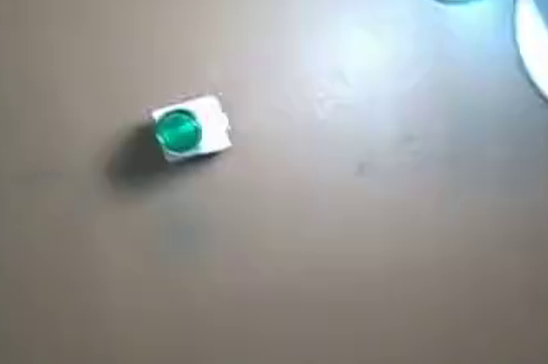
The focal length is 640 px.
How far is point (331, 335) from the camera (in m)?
0.430
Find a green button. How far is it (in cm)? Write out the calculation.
Position in the image: (177, 131)
Edges: (169, 112), (189, 151)
Size in pixels = √((189 - 169)² + (151 - 112)²) = 44 px
True size ≈ 2.3 cm
Depth = focal length · true size / size in pixels = 640 · 2.3 / 44 = 33.5 cm
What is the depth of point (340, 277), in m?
0.424
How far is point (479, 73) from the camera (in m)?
0.405
